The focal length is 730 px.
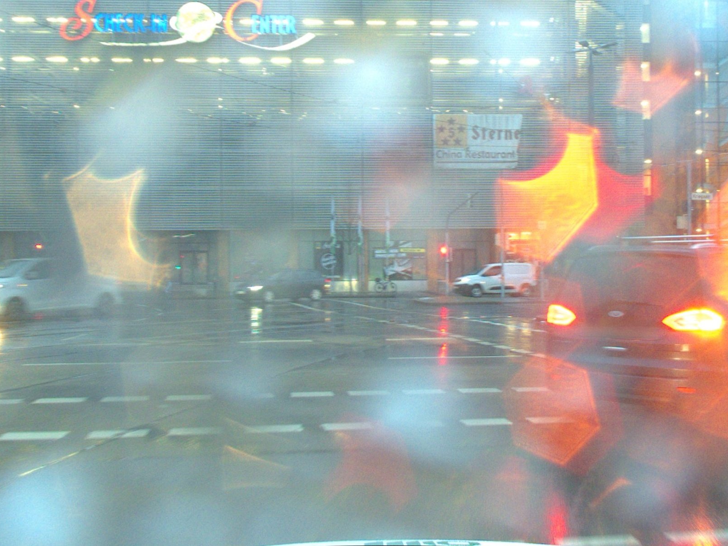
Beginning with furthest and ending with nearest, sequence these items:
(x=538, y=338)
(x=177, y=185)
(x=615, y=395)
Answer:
(x=177, y=185) > (x=538, y=338) > (x=615, y=395)

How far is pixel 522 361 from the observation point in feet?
22.8

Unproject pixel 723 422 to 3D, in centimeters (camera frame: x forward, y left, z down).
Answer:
(623, -309, 122)

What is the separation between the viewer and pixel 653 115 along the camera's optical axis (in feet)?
205

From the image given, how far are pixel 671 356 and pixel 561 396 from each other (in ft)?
3.40

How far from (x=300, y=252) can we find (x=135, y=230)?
41.1 ft

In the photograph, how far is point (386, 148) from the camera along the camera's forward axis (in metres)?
56.4

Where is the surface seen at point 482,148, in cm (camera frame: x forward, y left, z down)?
(5636, -916, -915)

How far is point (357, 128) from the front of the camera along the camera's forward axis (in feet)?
185

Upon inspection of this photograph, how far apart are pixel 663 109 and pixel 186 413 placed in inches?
2490

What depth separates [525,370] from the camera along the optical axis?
6.77 meters

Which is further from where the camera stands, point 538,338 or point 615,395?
point 538,338

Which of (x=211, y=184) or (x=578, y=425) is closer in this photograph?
(x=578, y=425)

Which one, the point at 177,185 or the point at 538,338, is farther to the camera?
the point at 177,185

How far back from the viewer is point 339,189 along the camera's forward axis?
5614 centimetres

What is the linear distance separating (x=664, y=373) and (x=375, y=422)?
270 centimetres

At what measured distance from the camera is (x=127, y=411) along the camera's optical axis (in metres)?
7.86

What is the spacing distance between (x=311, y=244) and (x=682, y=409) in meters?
51.1

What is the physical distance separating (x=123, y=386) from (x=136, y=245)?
49737 mm

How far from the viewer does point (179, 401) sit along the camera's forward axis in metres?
8.30

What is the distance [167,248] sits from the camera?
192 feet

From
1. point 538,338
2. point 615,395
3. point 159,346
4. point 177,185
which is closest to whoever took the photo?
point 615,395

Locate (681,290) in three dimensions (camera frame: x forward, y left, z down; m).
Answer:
(6.32, -2.77, 0.14)
